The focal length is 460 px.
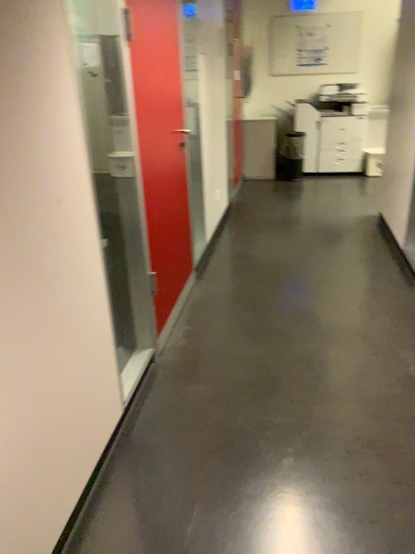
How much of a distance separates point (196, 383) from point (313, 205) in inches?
125

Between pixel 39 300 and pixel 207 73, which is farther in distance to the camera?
pixel 207 73

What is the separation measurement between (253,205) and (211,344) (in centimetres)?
273

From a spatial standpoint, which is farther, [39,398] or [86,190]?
[86,190]

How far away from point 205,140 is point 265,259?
3.96 ft

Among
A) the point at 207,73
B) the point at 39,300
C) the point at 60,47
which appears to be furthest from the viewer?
the point at 207,73

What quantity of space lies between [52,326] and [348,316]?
1.90 metres

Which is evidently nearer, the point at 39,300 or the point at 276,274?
the point at 39,300

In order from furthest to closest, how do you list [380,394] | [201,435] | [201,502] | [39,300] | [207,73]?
[207,73], [380,394], [201,435], [201,502], [39,300]

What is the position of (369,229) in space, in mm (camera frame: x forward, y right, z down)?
(4125, 1472, -375)

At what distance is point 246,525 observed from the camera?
4.96ft

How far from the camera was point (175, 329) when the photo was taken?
106 inches

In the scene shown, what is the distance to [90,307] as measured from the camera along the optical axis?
64.9 inches

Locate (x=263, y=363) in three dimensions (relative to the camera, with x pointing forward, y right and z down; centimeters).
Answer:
(234, 29, 47)

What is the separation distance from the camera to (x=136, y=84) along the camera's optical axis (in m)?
2.06

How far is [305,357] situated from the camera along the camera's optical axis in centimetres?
237

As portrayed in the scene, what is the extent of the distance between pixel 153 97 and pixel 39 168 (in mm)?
1326

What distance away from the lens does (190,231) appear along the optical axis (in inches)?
132

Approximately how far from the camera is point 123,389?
2.11 meters

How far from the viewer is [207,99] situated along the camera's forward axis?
3.99 metres

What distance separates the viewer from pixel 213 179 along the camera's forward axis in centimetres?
434

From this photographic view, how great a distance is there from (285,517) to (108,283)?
4.21 ft

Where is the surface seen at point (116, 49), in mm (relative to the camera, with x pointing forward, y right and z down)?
(1840, -362, -889)
